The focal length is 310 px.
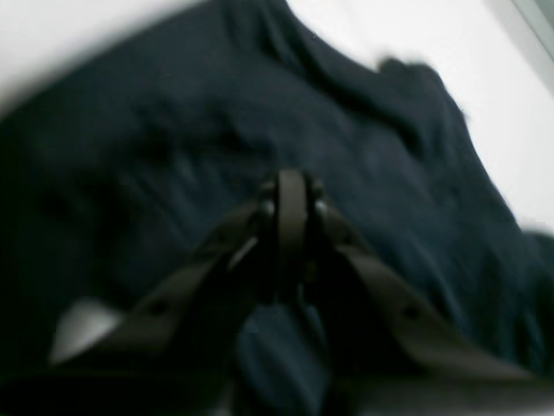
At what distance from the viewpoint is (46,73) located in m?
0.151

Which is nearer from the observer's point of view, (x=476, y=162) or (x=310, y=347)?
(x=310, y=347)

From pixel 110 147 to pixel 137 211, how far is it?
0.035m

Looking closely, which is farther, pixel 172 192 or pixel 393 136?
pixel 393 136

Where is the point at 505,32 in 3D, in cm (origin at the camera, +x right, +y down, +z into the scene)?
(27.6, -21.2, 37.0)

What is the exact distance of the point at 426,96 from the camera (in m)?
0.274

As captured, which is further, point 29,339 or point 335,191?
point 335,191

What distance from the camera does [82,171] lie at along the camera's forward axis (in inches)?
5.95

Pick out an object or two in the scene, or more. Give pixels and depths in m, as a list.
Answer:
- dark fabric (196, 115): 0.182 m

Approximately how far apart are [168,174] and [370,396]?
15.5cm

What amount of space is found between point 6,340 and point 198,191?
0.104 meters

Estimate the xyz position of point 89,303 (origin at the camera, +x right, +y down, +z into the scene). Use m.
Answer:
(-0.086, 0.044, 0.145)

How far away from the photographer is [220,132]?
0.611ft

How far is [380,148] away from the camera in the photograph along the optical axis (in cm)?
24.4

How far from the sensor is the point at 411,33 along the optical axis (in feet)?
0.931

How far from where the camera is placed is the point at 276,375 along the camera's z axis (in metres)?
0.184

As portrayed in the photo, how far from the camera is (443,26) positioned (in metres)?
0.309
